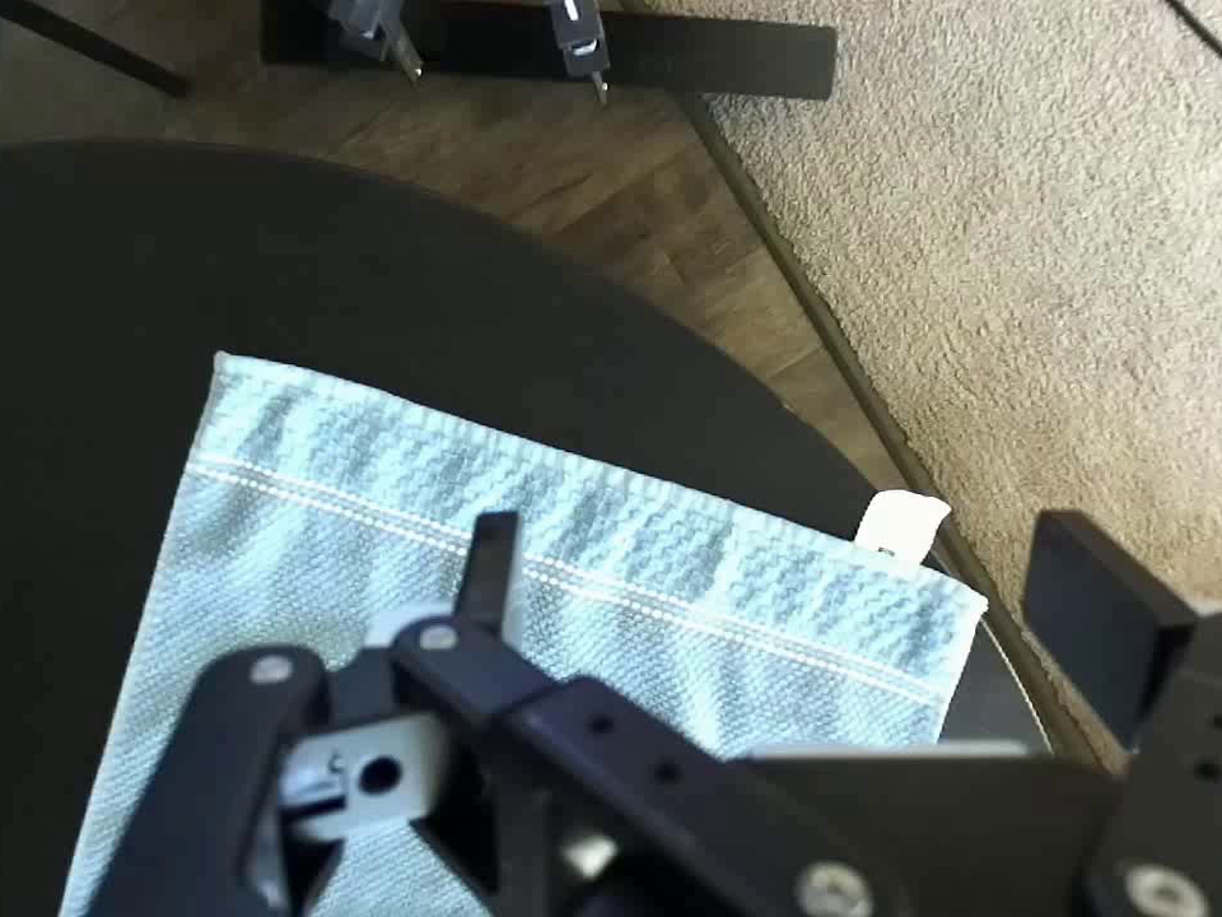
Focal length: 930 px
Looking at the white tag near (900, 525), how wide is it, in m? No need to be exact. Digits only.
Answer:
0.04
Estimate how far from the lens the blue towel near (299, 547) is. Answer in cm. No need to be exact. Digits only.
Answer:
47
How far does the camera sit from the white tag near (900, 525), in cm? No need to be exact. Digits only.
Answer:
47
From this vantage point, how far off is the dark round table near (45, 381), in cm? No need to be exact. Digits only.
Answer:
47
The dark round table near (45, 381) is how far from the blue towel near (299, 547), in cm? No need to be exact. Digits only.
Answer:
15
